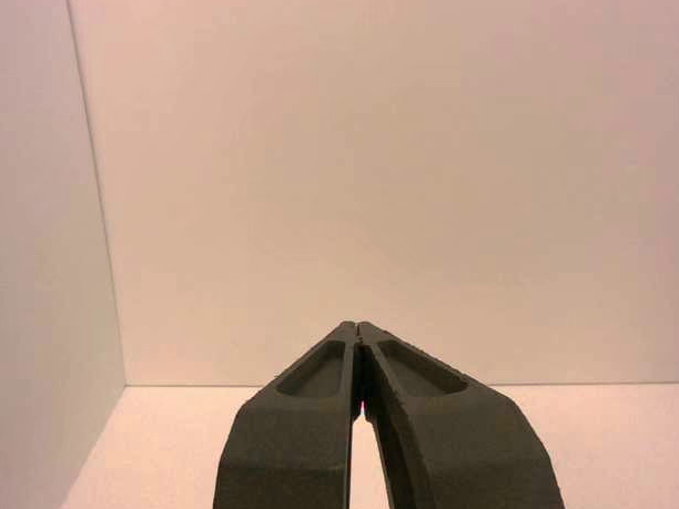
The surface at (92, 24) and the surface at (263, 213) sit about 27.8 cm from each other.
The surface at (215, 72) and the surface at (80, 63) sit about 15.3 cm from each other.
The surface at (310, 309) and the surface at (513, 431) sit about 56.9 cm from each other.
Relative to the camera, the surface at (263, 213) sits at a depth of 59.1 cm.
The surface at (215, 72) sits 53.5 cm from the camera.
